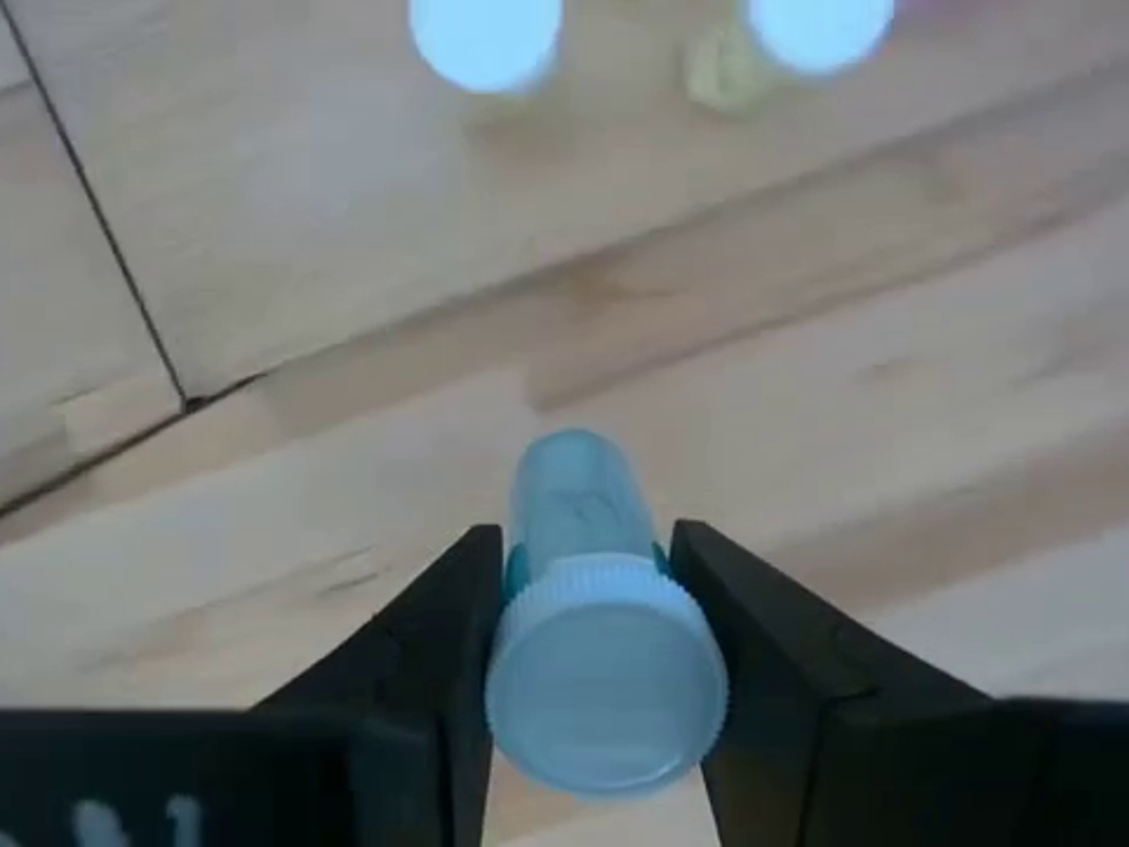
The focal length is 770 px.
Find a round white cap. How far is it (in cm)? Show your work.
Position in the image: (485, 38)
Edges: (417, 47), (556, 47)
Size in pixels = 556 - 417 = 139 px
Physical size ≈ 2.5 cm
Distance from the camera = focal length × physical size / size in pixels = 770 × 2.5 / 139 = 13.8 cm
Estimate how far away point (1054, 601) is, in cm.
28.1
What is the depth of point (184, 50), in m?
0.228
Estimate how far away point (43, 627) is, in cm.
26.9
